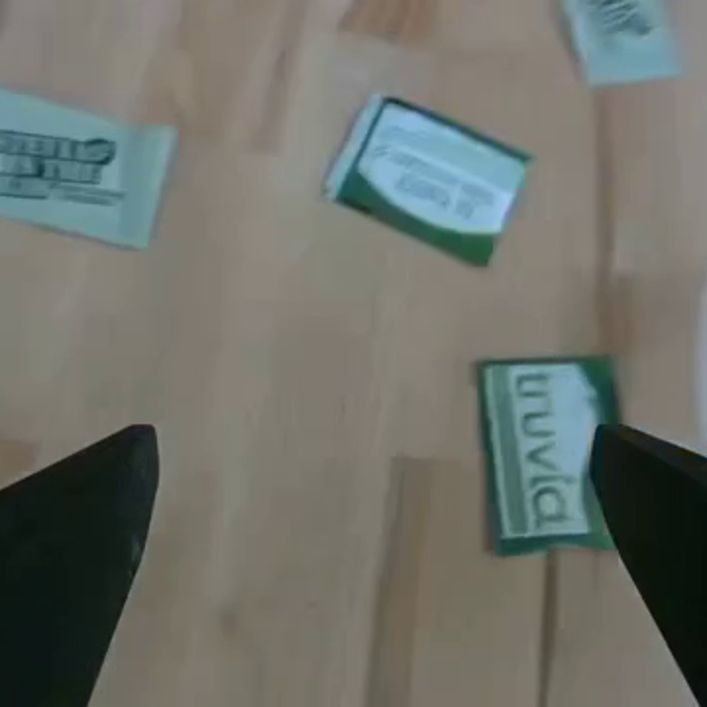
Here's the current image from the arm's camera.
the 3d offset from hand to the pale green packet seen at (46, 165) in hand frame
[A] right: 9.0 centimetres, up: 4.2 centimetres, forward: 9.1 centimetres
[B] left: 9.0 centimetres, down: 4.2 centimetres, forward: 9.1 centimetres
[C] right: 9.0 centimetres, down: 4.2 centimetres, forward: 9.1 centimetres
[D] left: 9.0 centimetres, up: 4.2 centimetres, forward: 9.1 centimetres
[D]
